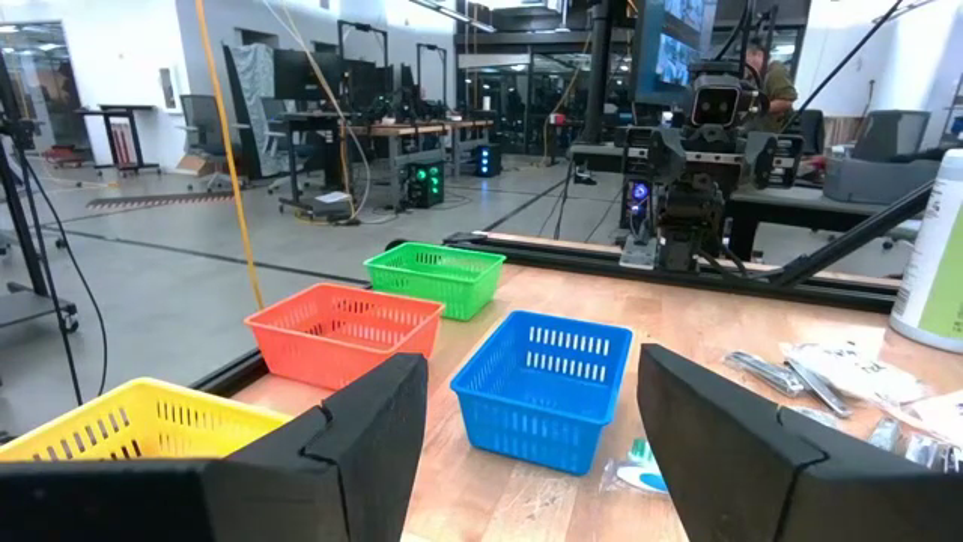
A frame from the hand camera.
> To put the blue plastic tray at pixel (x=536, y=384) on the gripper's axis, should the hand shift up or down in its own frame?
down
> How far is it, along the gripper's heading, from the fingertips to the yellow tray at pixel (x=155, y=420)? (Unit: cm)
approximately 18.5 centimetres
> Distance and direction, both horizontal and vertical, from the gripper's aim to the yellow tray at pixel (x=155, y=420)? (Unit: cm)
24.2 centimetres left, 15.5 centimetres down
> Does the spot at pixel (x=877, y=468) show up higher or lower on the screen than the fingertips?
lower
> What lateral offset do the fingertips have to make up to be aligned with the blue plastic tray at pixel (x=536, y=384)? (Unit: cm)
3.5 centimetres right
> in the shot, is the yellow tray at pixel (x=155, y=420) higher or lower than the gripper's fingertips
lower
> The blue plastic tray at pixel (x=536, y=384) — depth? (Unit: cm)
approximately 44.6 centimetres
